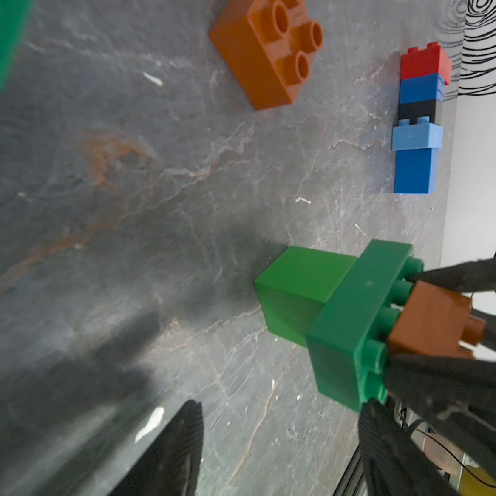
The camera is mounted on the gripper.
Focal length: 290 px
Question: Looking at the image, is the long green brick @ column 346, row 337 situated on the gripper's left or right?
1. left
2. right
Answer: 2

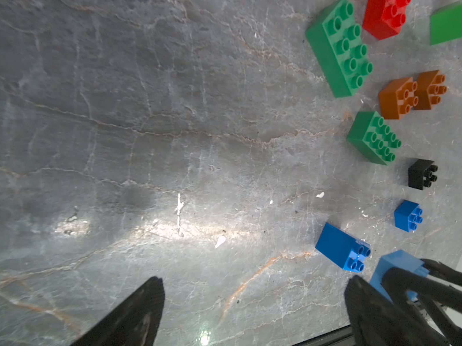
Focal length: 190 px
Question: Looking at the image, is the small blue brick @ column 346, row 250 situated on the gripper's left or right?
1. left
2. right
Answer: 2

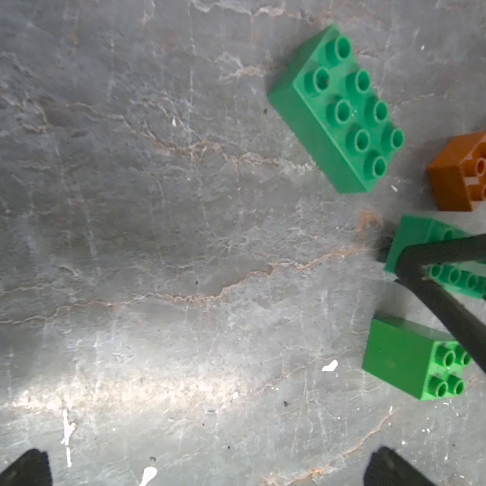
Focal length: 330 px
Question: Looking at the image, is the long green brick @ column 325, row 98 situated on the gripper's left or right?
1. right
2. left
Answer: 1

